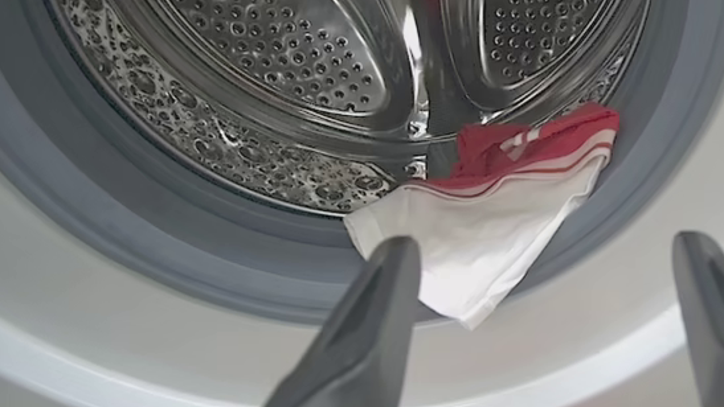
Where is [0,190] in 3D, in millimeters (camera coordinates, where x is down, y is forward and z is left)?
(-6, 298, 141)

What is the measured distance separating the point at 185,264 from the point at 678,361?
24.2 centimetres

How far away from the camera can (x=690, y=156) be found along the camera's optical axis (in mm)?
270

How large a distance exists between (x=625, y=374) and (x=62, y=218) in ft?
0.881

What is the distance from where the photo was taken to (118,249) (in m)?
0.311

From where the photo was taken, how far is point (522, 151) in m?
0.358

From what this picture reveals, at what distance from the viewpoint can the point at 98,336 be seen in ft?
1.115

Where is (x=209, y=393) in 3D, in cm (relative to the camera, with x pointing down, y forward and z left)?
(9.4, 36.0, 7.2)

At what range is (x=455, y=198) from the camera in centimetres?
35.5

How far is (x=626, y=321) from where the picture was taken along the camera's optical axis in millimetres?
325

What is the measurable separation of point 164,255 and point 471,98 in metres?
0.363

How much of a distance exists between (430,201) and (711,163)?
14.8 cm

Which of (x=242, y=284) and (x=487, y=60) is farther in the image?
(x=487, y=60)

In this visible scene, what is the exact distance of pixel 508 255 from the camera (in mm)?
294

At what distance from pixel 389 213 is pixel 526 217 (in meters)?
0.076

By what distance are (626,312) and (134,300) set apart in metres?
0.235

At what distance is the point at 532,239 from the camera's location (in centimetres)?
29.3

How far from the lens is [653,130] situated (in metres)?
0.260

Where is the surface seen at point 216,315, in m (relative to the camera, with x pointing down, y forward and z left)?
(0.052, 0.333, 0.065)
